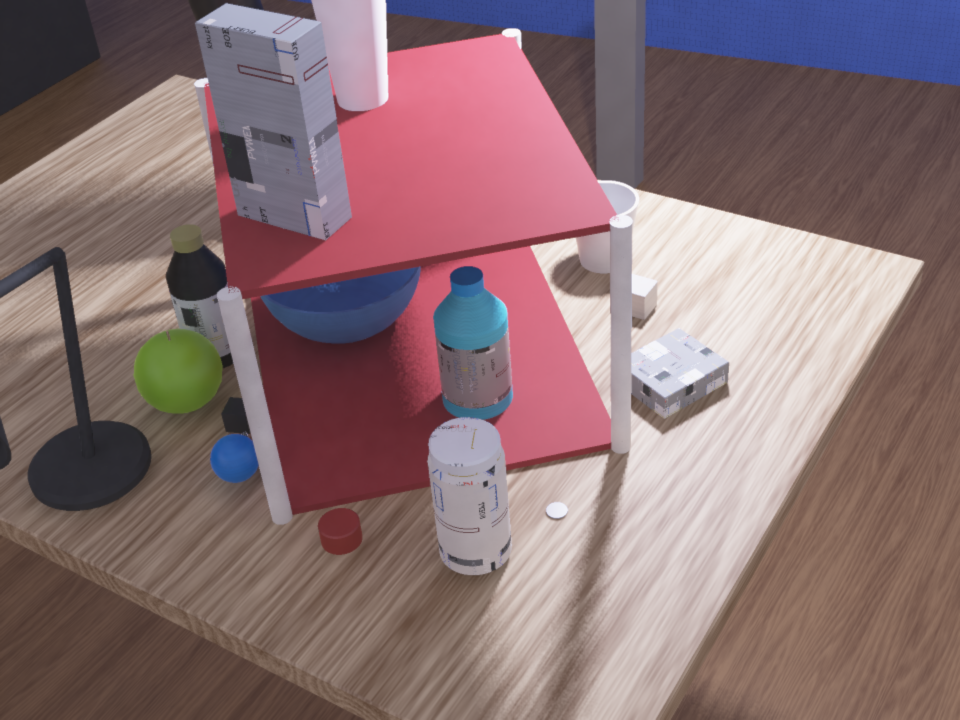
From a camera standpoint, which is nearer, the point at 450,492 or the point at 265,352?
the point at 450,492

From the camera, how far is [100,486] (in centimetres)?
114.6

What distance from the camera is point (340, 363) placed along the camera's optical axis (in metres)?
1.275

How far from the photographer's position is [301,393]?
1.243 m

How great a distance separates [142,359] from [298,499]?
21.5cm

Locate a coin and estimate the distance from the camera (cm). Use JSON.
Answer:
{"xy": [556, 510], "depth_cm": 110.6}

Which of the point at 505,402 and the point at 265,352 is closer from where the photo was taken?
the point at 505,402

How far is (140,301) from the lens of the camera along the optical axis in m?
1.396

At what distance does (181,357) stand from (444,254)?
13.20 inches

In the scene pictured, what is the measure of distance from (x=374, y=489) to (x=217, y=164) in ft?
1.048

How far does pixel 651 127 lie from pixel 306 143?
7.747 ft

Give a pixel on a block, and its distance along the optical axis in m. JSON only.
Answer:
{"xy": [235, 416], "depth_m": 1.202}

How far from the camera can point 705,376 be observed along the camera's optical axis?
119.5 centimetres

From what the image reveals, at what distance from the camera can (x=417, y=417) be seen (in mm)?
1204

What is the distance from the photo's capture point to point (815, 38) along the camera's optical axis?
3.356m

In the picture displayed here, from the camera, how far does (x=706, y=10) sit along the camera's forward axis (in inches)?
135.25

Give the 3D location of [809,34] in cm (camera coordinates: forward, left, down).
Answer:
(335.6, -86.9, -85.8)

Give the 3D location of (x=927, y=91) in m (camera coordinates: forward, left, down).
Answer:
(3.261, -1.147, -0.688)

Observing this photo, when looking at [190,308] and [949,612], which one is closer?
[190,308]
